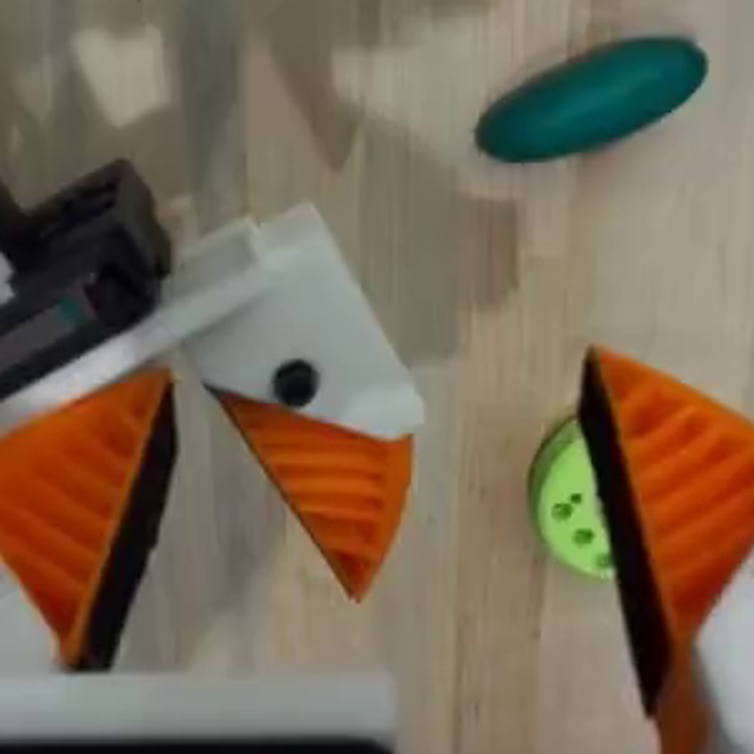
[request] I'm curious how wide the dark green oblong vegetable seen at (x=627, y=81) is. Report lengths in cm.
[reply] 3.4 centimetres.
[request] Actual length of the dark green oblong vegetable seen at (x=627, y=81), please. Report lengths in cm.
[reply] 8.9 centimetres.
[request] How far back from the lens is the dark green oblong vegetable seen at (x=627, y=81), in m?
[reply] 0.343 metres.
